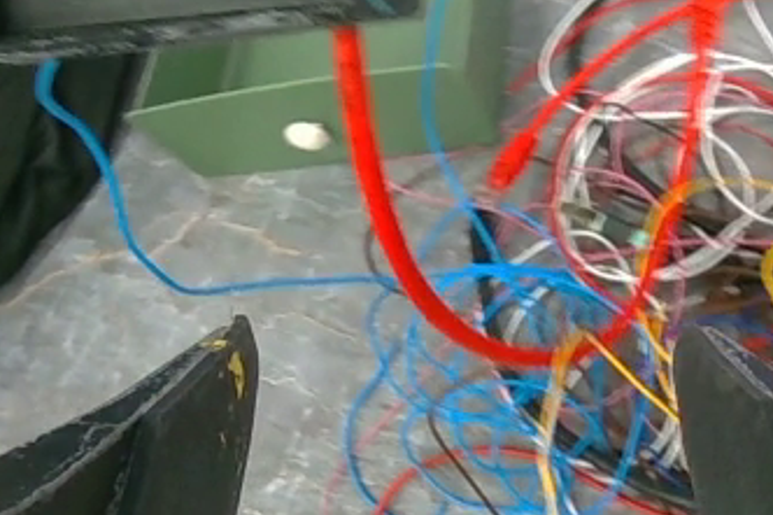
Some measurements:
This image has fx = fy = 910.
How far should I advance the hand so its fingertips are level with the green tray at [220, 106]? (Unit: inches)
Still 10.1 in.
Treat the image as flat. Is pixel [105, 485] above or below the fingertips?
In the image, pixel [105, 485] is below the fingertips.
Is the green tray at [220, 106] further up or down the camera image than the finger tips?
The green tray at [220, 106] is further up in the camera image.
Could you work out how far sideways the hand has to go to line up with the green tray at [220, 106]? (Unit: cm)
About 12.4 cm left, I think.
